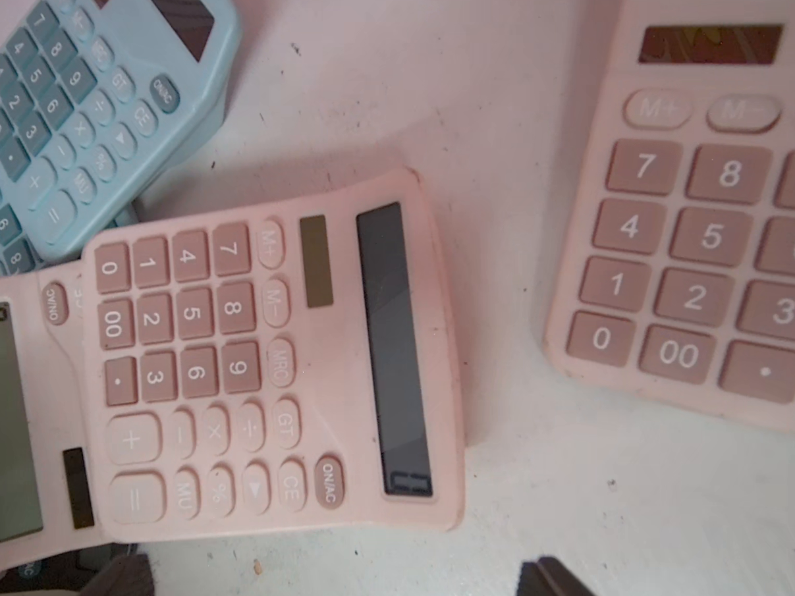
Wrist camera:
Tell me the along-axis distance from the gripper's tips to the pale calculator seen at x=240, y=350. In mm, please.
about 88 mm
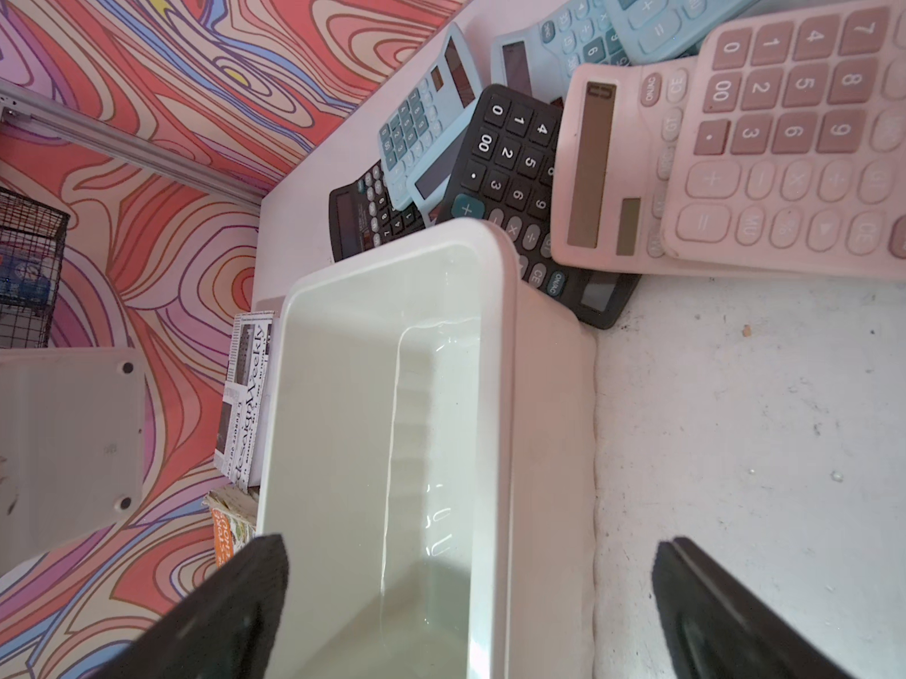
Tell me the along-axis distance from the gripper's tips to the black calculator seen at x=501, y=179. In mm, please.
about 230 mm
